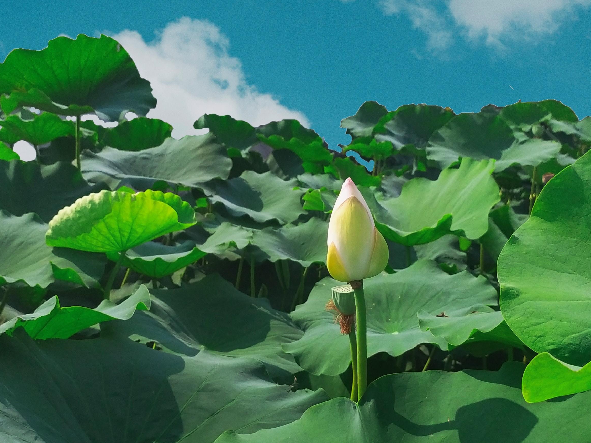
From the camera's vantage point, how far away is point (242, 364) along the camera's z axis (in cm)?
118

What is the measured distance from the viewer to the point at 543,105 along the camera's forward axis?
11.9 ft

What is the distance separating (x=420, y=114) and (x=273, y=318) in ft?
8.10

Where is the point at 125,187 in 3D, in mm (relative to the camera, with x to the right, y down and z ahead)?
(-517, -104, 2007)

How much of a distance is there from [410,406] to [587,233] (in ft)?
1.13

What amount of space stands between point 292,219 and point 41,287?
98 cm

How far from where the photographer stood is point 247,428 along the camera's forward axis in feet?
3.41

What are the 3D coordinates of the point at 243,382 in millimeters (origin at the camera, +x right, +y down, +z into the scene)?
(-88, 271, 1124)

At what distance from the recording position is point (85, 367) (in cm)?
111

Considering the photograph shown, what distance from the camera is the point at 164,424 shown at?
105cm

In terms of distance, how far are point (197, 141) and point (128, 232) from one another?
3.57 ft

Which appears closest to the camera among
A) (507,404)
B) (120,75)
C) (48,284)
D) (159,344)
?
(507,404)

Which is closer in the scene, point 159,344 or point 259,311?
point 159,344

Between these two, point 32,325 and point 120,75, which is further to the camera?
point 120,75

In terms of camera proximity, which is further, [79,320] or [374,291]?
[374,291]

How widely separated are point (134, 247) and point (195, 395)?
0.77 m

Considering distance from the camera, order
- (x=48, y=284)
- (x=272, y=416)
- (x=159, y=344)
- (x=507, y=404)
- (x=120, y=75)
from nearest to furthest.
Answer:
(x=507, y=404) < (x=272, y=416) < (x=159, y=344) < (x=48, y=284) < (x=120, y=75)

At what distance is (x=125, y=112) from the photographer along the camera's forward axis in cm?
285

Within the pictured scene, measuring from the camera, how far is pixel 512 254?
94cm

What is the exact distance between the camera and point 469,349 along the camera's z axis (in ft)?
4.70

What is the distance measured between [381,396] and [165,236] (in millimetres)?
1639

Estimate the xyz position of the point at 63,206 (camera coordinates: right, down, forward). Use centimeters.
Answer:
(-76, -5, 215)

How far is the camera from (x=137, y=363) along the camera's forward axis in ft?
3.73
